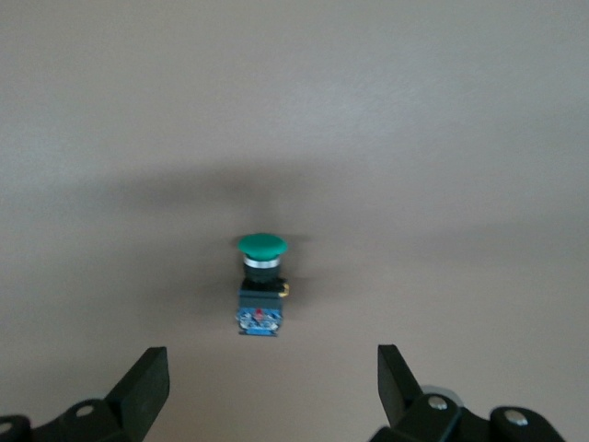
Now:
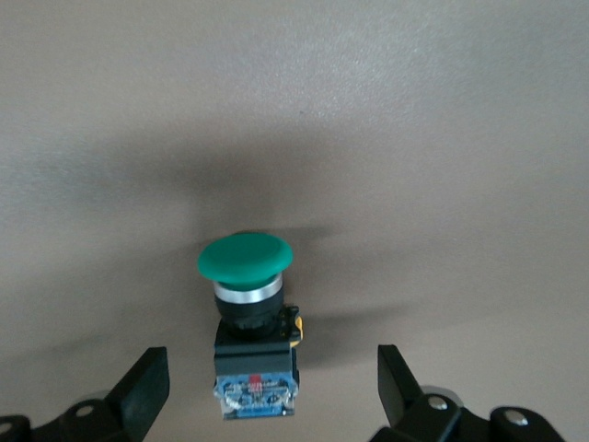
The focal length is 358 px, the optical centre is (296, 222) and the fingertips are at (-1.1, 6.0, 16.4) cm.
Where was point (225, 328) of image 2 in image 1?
[246, 280]
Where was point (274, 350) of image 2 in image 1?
[271, 296]
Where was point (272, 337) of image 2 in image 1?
[271, 289]
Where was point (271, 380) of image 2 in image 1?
[268, 314]
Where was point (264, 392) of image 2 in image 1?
[263, 320]
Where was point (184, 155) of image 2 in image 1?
[224, 181]
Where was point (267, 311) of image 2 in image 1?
[270, 274]
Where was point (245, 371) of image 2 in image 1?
[254, 306]
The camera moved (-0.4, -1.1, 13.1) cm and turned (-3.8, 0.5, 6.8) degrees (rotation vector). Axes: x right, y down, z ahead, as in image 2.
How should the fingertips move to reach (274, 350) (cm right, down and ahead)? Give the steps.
In image 1: (271, 296)
Lens distortion: small
Without the rotation = (271, 296) rotated by (3.8, -0.5, -6.8) degrees = (276, 274)
Shift in y = 274 - 350 = -76 px
Pixels from centre = 274 - 222 = 52 px
Depth = (focal length * move down - pixels from centre * move ahead) / shift = (358 * (-1.1) - 52 * 13.1) / (-76) = (-393.8 - 681.2) / (-76) = -1075 / (-76) = 14.1 cm
Right of the camera = (x - centre x) * depth / focal length = (274 - 296) * 14.1 / 358 = -0.9 cm
Down from the camera = (y - centre y) * depth / focal length = (350 - 222) * 14.1 / 358 = 5.0 cm
From the fingertips = (right, down, depth) - fingertips = (-0.9, 5.0, 14.1) - (-1.1, 6.0, 16.4) = (0.2, -1.0, -2.3) cm
If I closed now, would that point be between the fingertips? maybe
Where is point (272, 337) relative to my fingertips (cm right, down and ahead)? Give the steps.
In image 1: (271, 289)
Lens distortion: small
Without the rotation = (271, 289) rotated by (3.8, -0.5, -6.8) degrees = (275, 267)
Shift in y = 267 - 337 = -70 px
Pixels from centre = 267 - 222 = 45 px
Depth = (focal length * move down - pixels from centre * move ahead) / shift = (358 * (-1.1) - 45 * 13.1) / (-70) = (-393.8 - 589.5) / (-70) = -983.3 / (-70) = 14.0 cm
Right of the camera = (x - centre x) * depth / focal length = (272 - 296) * 14.0 / 358 = -0.9 cm
Down from the camera = (y - centre y) * depth / focal length = (337 - 222) * 14.0 / 358 = 4.5 cm
From the fingertips = (right, down, depth) - fingertips = (-0.9, 4.5, 14.0) - (-1.1, 6.0, 16.4) = (0.2, -1.5, -2.4) cm
If I closed now, would that point be between the fingertips? maybe
